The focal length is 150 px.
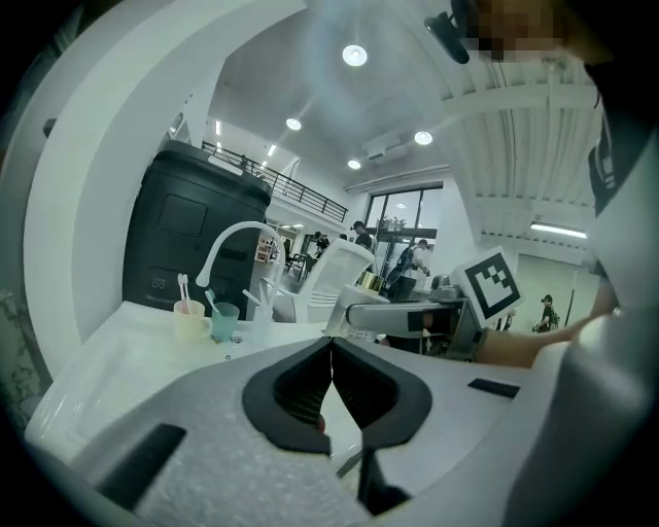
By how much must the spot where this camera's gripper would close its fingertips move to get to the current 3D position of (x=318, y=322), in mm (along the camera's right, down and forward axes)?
(-63, 272, 665)

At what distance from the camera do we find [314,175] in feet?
19.439

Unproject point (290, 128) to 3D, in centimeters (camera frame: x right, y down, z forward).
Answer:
(-128.0, -443.4, 414.9)

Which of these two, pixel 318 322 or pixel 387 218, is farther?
pixel 387 218

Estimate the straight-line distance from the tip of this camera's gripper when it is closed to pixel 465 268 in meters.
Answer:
0.133

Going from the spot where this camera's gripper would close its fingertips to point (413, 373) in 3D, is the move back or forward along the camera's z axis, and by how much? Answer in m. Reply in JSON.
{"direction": "back", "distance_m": 0.051}

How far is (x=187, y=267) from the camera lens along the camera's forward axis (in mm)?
446

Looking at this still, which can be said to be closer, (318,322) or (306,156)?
(318,322)

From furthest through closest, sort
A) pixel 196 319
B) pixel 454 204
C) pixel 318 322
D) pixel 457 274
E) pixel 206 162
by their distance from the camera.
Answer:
pixel 454 204, pixel 318 322, pixel 206 162, pixel 196 319, pixel 457 274

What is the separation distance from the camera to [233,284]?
60.4 centimetres

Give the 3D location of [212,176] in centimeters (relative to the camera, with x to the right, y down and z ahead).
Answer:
(-42.4, -30.7, 44.2)

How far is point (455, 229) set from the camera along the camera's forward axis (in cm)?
359.9

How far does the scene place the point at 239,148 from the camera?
4.264 meters

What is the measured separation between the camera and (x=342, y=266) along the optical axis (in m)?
0.814

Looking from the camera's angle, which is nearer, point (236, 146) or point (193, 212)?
point (193, 212)

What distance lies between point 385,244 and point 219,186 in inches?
228.81

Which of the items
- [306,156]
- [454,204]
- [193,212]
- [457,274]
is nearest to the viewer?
[457,274]

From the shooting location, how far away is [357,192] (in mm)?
6873

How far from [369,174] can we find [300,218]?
342.2 cm

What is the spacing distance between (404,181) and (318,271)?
588.8 centimetres

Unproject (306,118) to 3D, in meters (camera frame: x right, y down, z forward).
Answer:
(-0.720, -4.462, 3.817)

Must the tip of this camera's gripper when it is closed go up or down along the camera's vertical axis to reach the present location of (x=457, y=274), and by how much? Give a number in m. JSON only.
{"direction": "up", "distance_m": 0.040}

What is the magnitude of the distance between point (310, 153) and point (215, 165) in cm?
639.1

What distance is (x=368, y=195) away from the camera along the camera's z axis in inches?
253.98

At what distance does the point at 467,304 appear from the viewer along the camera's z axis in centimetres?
10.8

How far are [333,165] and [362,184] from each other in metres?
1.508

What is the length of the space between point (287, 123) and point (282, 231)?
151.22 inches
